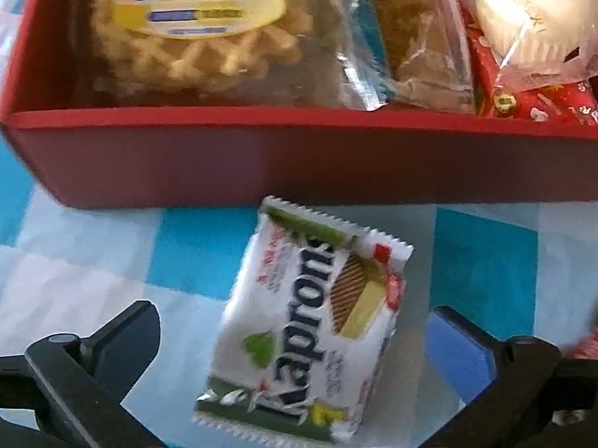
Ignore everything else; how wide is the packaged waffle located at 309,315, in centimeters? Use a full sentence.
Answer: The estimated width of the packaged waffle located at 309,315 is 5.6 centimeters.
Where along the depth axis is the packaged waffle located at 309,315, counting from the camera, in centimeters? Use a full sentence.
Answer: Relative to the camera, the packaged waffle located at 309,315 sits at a depth of 16.5 centimeters.
